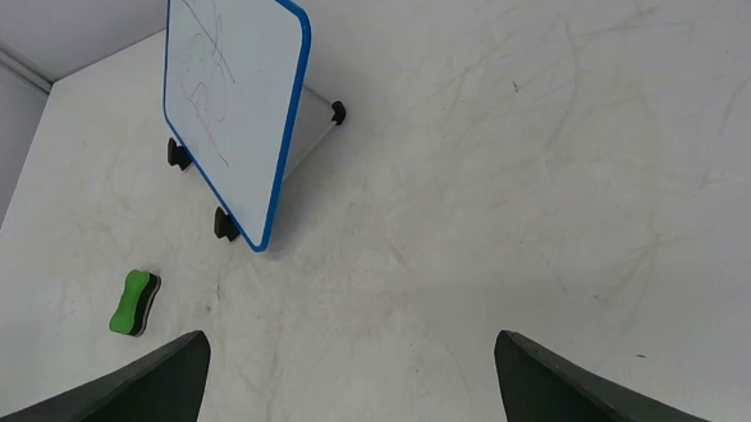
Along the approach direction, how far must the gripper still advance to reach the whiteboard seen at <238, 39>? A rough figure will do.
Looks like 14 inches.
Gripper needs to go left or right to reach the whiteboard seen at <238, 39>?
For the whiteboard seen at <238, 39>, it's left.
